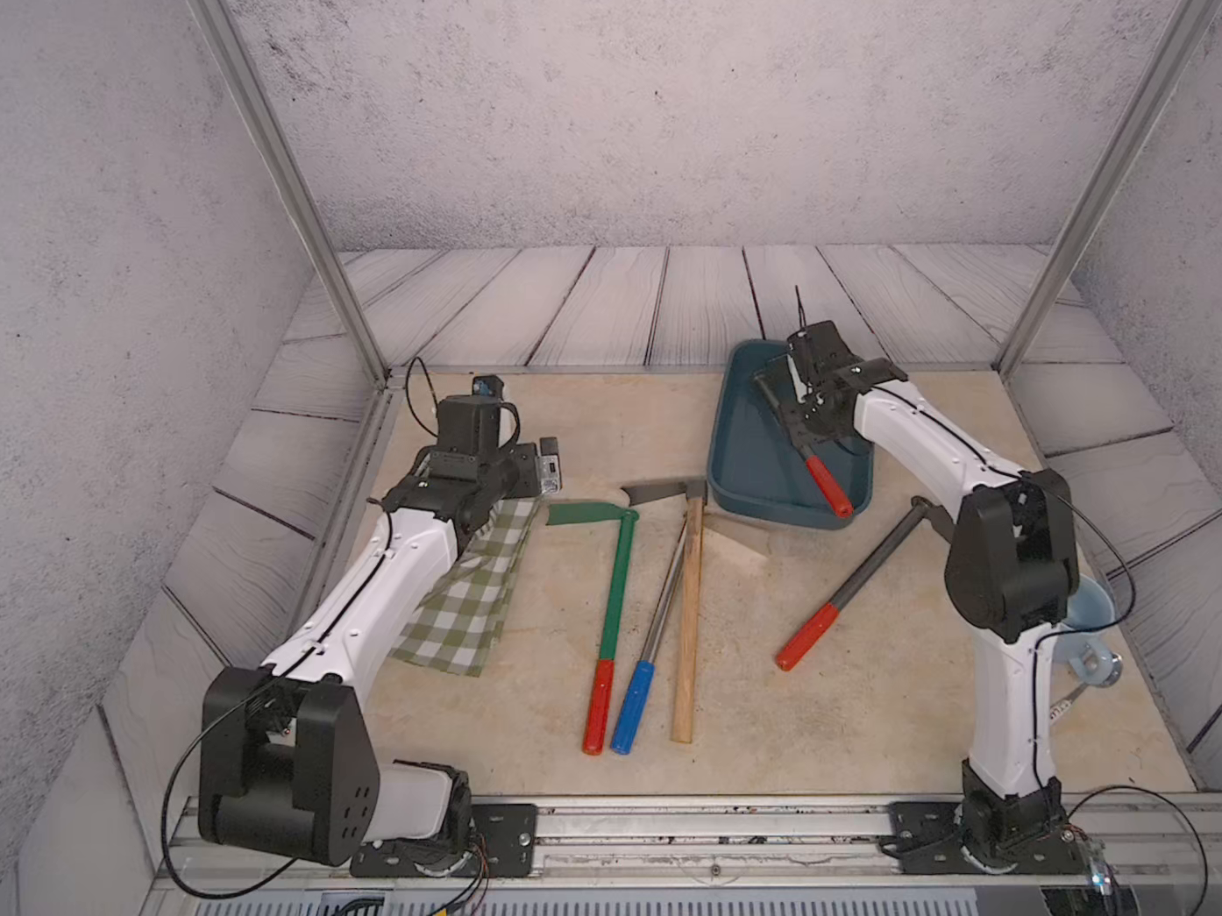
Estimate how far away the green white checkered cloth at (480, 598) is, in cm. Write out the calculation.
Edges: (427, 669), (534, 528)
Real size ≈ 23.6 cm
Size in pixels = √((534 - 427)² + (669 - 528)²) = 177 px
Focal length ≈ 660 px
Distance from the camera = focal length × real size / size in pixels = 660 × 23.6 / 177 = 88.0 cm
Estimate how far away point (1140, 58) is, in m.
0.860
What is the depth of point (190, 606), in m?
0.767
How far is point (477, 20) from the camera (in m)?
0.829
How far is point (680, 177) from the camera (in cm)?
99.1
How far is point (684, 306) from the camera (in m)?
1.166
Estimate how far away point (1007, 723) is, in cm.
61.0
